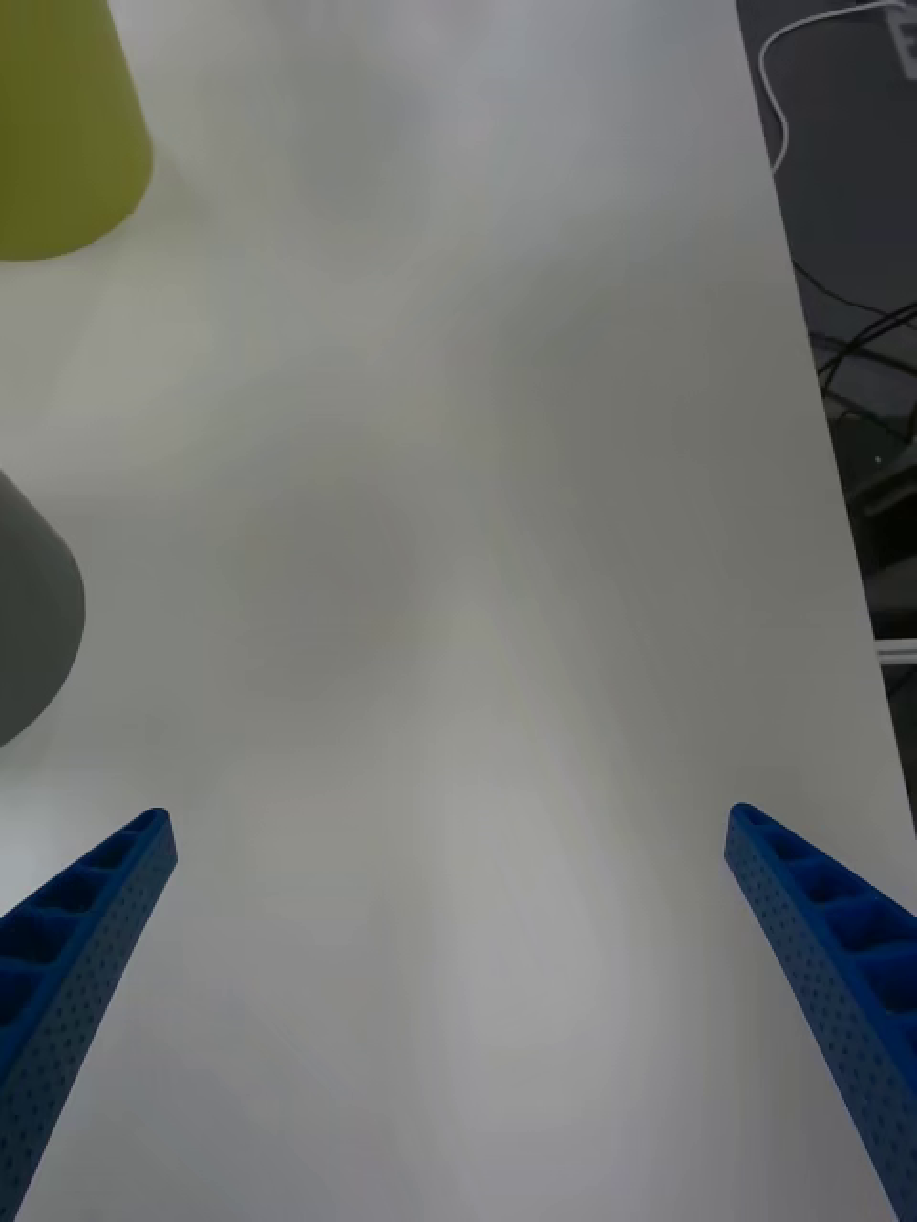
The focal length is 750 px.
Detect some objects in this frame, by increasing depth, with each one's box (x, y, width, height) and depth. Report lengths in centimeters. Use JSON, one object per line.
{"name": "yellow-green cup", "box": [0, 0, 153, 260], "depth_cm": 45.3}
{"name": "black cable", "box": [825, 390, 84, 55], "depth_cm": 131.5}
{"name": "black cable", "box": [808, 330, 109, 46], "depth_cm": 138.5}

